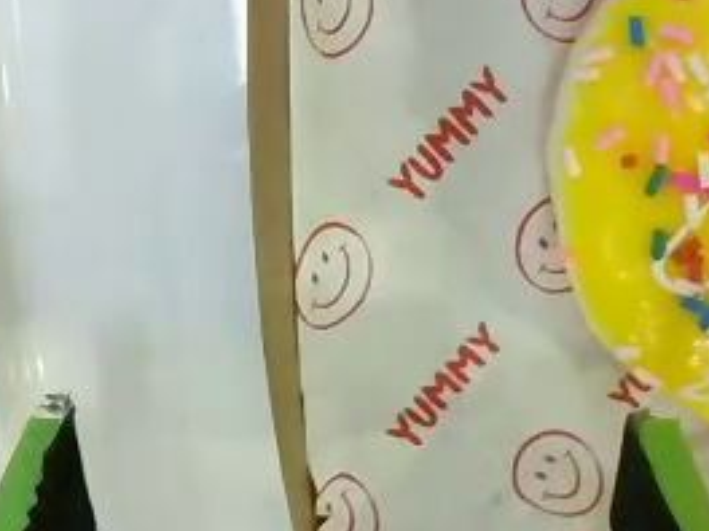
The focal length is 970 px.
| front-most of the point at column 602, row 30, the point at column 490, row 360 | point at column 602, row 30 |
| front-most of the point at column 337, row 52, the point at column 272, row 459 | point at column 337, row 52 |
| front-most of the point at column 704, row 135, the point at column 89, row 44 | point at column 704, row 135 |
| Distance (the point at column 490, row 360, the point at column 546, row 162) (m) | 0.038 |
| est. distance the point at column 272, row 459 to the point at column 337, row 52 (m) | 0.081 |
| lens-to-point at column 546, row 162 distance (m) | 0.162 |
